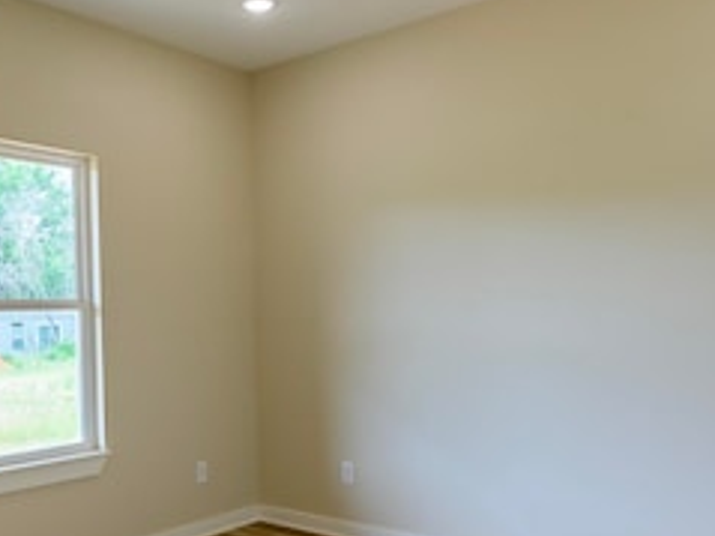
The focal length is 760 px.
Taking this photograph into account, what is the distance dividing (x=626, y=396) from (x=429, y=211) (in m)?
1.30

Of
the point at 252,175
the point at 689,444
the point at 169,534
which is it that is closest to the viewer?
the point at 689,444

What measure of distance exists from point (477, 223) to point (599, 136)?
66 cm

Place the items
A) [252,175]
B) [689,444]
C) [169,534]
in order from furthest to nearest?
[252,175]
[169,534]
[689,444]

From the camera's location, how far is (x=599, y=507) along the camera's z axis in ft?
11.5

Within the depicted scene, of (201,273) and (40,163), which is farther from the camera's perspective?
(201,273)

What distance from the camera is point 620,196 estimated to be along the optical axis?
11.6 feet

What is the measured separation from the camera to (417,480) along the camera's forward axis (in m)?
4.01

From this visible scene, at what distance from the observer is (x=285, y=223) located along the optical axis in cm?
456

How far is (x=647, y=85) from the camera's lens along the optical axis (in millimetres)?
3519

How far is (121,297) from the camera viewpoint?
3.83m

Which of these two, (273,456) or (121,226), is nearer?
(121,226)

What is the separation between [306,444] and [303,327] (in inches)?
27.0

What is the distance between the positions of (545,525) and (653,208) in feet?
4.89

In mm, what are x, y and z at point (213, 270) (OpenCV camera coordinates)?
(-867, 32, 4402)

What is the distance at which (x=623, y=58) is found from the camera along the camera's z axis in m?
3.57

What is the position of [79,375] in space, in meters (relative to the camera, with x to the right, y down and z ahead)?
(-1.43, 0.55, 3.68)

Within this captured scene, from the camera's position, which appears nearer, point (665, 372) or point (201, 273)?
point (665, 372)

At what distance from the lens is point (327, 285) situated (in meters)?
4.38

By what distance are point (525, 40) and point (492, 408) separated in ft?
5.70

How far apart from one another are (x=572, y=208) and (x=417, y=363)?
3.51ft

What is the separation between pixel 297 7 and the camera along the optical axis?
3816 mm

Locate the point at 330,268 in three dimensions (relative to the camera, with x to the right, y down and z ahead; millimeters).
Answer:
(-186, 18, 4369)
